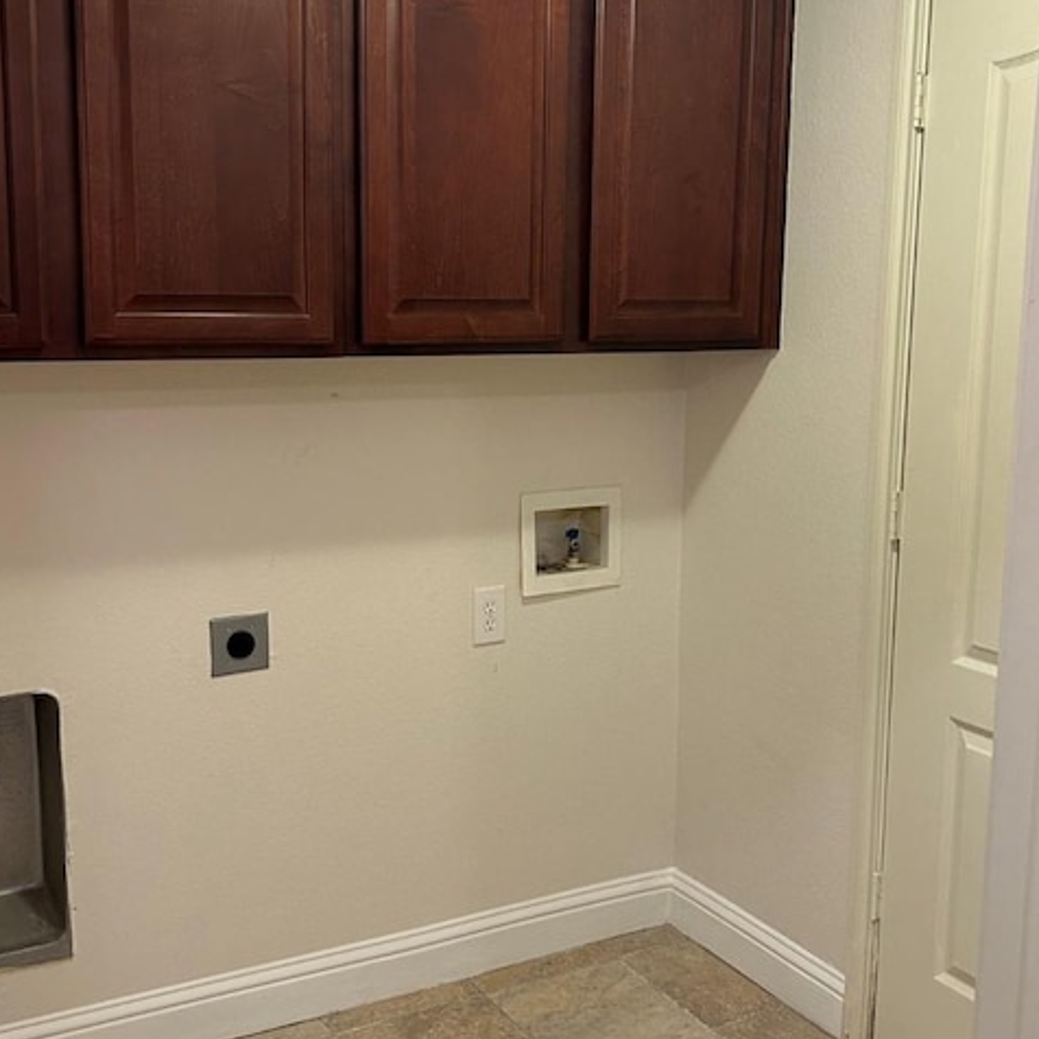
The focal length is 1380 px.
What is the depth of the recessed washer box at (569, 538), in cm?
310.1
